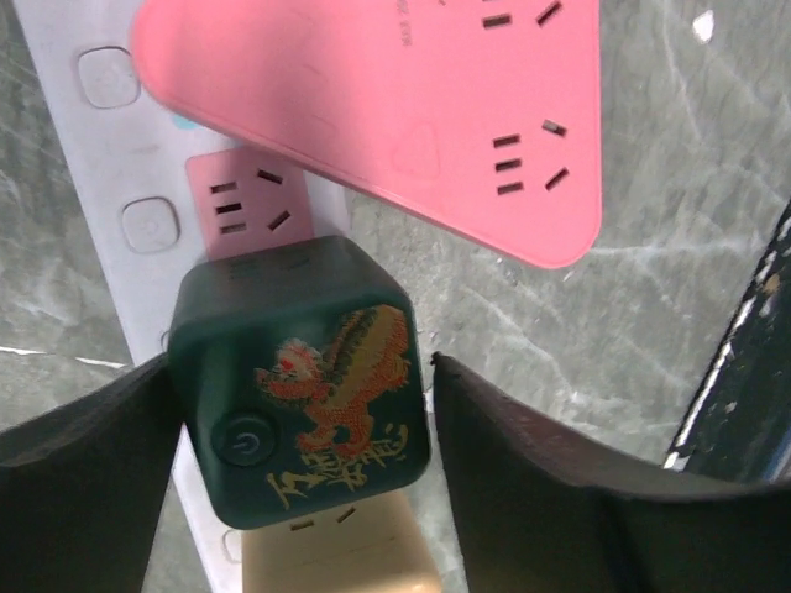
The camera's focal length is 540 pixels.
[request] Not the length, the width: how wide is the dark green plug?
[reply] It measures about 5.3cm.
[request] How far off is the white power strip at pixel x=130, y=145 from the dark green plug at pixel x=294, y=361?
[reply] Best guess: 8.4cm.
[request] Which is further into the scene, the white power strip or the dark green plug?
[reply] It would be the white power strip.
